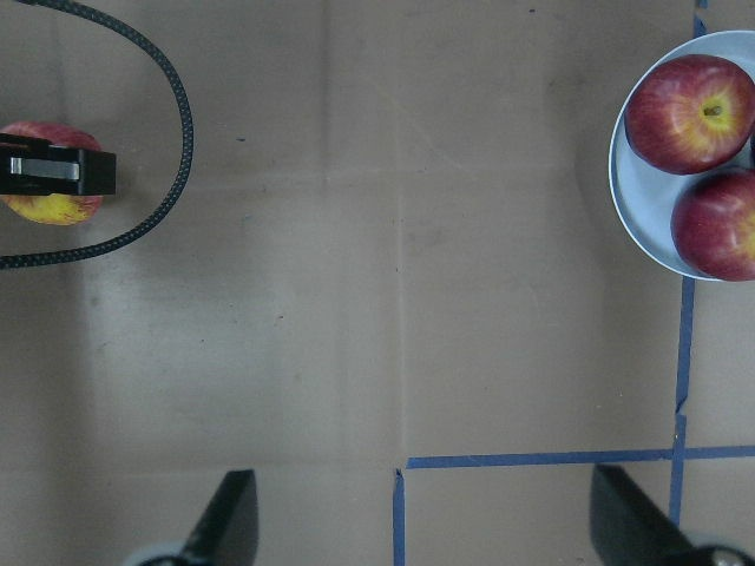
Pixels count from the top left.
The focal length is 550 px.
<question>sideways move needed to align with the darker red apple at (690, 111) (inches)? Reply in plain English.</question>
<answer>Roughly 7.3 inches to the right for the darker red apple at (690, 111).</answer>
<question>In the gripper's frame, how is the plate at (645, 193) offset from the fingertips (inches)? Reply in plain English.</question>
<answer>Measured from the fingertips in the gripper frame, the plate at (645, 193) lies 7.4 inches to the right, 3.9 inches up and 10.7 inches forward.</answer>
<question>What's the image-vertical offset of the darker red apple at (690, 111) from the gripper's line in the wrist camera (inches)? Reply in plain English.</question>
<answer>That's 5.8 inches up, gripper frame.</answer>
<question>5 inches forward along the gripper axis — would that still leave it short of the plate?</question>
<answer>yes</answer>
